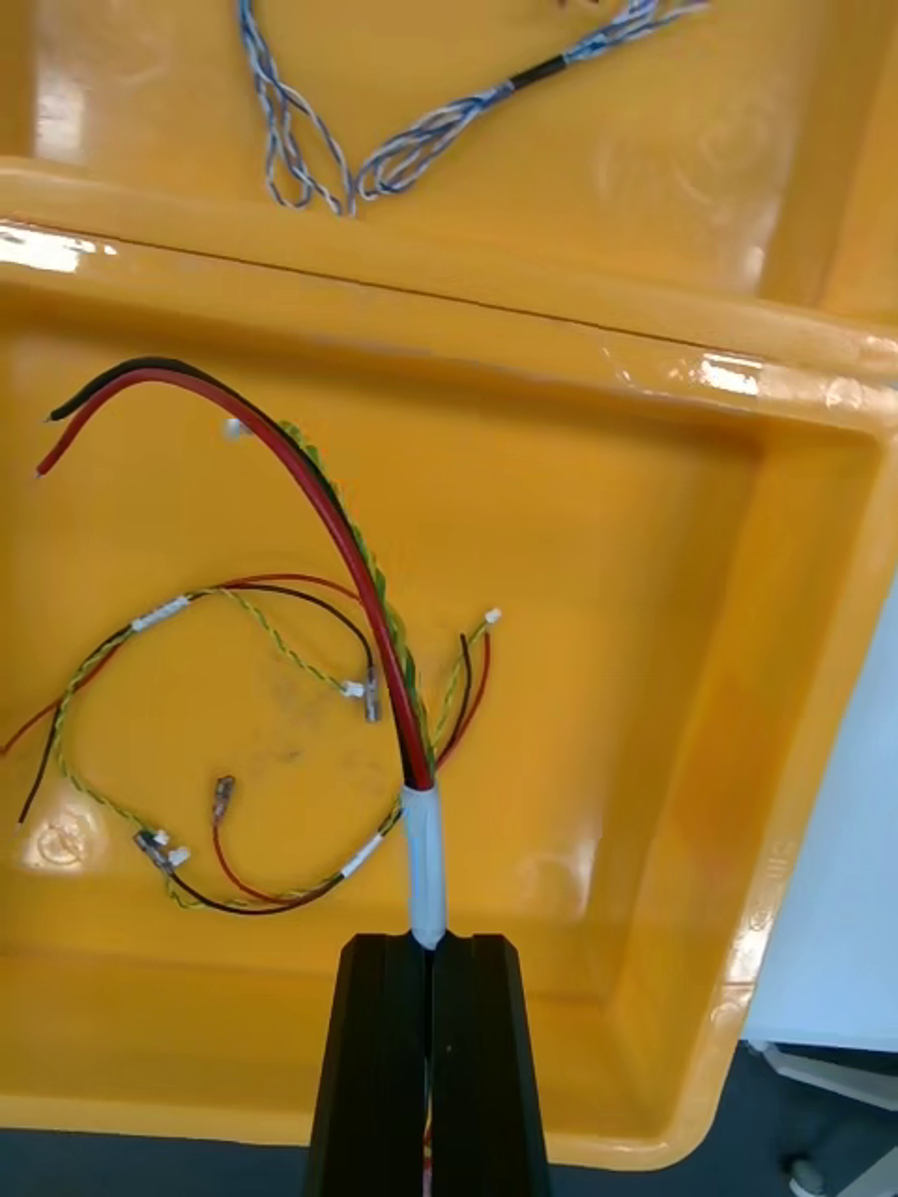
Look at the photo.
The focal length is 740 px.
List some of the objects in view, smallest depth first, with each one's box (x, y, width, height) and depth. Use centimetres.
1. yellow plastic tray: [0, 0, 898, 1169]; 20.8 cm
2. blue and white twisted cable: [238, 0, 116, 215]; 23.9 cm
3. blue and white twisted cable: [355, 0, 354, 200]; 24.6 cm

